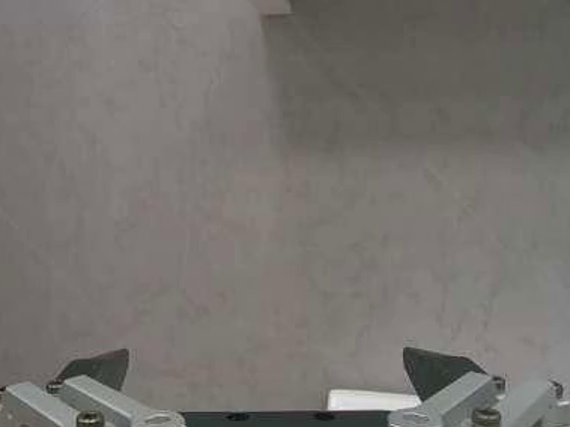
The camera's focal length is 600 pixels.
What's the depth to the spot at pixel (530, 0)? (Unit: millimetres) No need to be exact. 533 millimeters
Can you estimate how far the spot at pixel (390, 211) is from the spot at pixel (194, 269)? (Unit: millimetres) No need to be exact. 203 millimeters
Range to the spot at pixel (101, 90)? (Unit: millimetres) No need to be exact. 583 millimeters
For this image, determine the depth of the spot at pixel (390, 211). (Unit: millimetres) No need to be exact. 569 millimeters
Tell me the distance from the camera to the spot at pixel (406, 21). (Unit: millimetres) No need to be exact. 547 millimeters
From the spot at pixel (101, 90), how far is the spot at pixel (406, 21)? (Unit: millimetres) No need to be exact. 301 millimeters
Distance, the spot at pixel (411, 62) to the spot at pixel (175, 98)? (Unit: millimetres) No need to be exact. 226 millimeters
